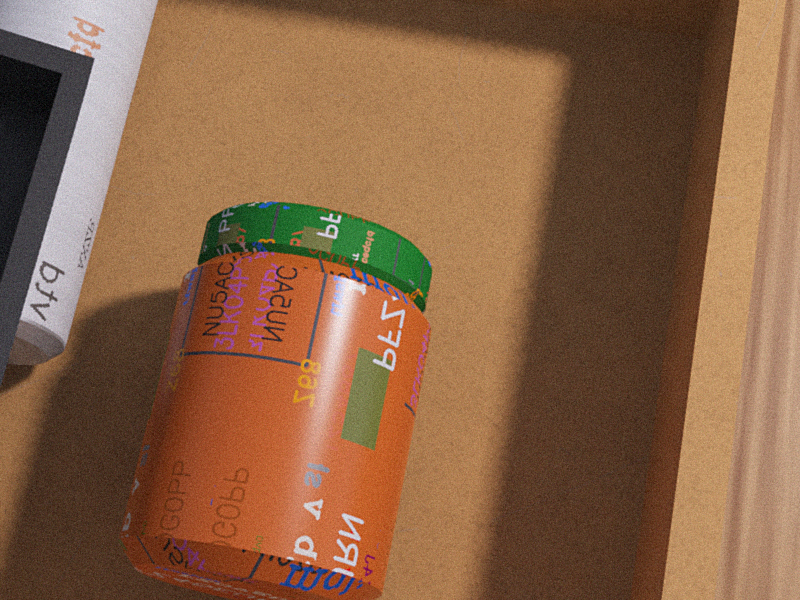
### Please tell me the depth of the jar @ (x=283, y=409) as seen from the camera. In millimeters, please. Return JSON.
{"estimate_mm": 390}

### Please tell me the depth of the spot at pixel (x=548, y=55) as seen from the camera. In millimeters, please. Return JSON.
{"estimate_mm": 502}

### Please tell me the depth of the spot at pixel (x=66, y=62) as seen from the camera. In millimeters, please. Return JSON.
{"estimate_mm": 415}

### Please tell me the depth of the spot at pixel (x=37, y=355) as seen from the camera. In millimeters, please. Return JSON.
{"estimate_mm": 449}

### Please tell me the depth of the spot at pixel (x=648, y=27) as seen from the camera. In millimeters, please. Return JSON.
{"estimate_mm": 502}

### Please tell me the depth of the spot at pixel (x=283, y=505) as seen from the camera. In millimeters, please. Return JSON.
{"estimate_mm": 383}

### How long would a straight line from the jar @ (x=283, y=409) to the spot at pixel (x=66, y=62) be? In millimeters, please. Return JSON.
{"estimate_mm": 115}

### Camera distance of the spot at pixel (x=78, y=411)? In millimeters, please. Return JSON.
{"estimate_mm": 467}

